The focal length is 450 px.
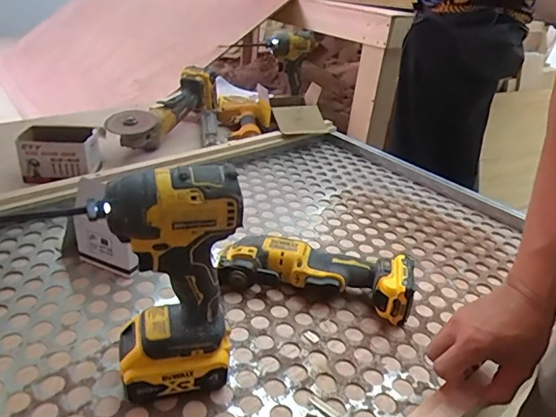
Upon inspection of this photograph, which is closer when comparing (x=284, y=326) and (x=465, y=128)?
(x=284, y=326)

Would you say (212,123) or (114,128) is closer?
(114,128)

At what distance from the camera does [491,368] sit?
47.4 cm

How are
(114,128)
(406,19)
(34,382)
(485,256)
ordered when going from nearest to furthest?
(34,382) → (485,256) → (114,128) → (406,19)

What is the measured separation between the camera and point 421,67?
4.499 ft

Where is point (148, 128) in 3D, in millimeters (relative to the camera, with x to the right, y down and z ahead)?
(-284, -175, 993)

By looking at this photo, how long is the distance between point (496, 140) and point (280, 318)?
1.809 m

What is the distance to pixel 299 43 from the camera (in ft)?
3.945

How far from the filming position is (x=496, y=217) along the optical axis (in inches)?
35.04

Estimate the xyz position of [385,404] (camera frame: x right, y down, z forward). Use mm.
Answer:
(118, 216, 500)

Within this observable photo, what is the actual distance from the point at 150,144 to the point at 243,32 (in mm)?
1312

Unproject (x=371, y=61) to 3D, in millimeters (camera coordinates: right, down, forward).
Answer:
(341, -539, 1665)

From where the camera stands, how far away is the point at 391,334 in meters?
0.597

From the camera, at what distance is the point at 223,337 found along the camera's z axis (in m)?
0.484

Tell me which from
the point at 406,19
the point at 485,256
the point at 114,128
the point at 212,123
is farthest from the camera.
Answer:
the point at 406,19

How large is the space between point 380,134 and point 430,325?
1.311 m

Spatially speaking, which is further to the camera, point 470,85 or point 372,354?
point 470,85

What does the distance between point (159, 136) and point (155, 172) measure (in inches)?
27.97

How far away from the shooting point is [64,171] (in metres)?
0.896

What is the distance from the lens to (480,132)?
150.0 centimetres

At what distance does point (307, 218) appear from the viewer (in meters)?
0.839

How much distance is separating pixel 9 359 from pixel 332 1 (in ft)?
5.463

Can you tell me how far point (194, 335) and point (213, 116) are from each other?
0.855 m
